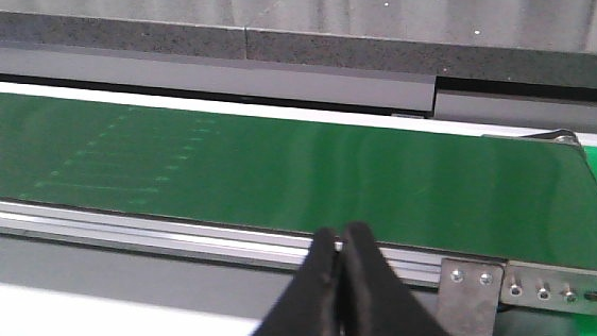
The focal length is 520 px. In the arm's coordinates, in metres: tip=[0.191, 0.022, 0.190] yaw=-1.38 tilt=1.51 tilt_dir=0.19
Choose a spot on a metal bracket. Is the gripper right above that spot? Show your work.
Metal bracket: at (471, 283)
Spot straight below the gripper: below the picture
Gap right in the picture ≈ 0.076 m
Gap up in the picture ≈ 0.139 m
Picture right, in the arm's axes = (cos(yaw), sin(yaw)) = (cos(-1.38), sin(-1.38)) = (0.190, -0.982)
Picture up, in the arm's axes = (-sin(yaw), cos(yaw)) = (0.982, 0.190)
Move = gap right · picture right + gap up · picture up = 0.076 · (0.190, -0.982) + 0.139 · (0.982, 0.190) = (0.151, -0.048) m
New position = tip + move = (0.191, 0.022) + (0.151, -0.048) = (0.342, -0.026) m
Distance to move = √(0.151² + (-0.048)²) = 0.158 m
Lined up (within 0.02 m)? 0.158 ≥ 0.02, so no
